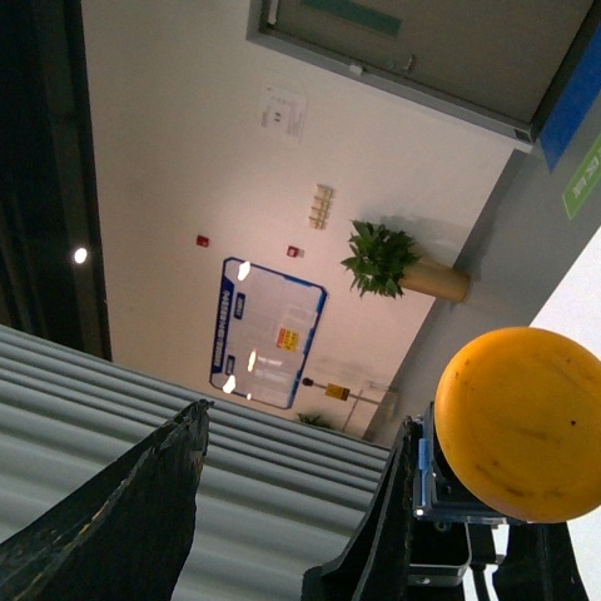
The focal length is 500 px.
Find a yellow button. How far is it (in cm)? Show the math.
Pixel: (536, 425)
Opposite edges: (534, 327), (534, 521)
Apparent size = 521 - 327 = 194 px
True size ~ 3.5 cm
Depth = focal length * true size / apparent size = 500 * 3.5 / 194 = 9.0 cm
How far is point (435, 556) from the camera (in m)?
0.18
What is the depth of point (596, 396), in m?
0.09
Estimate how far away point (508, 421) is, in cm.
9.0
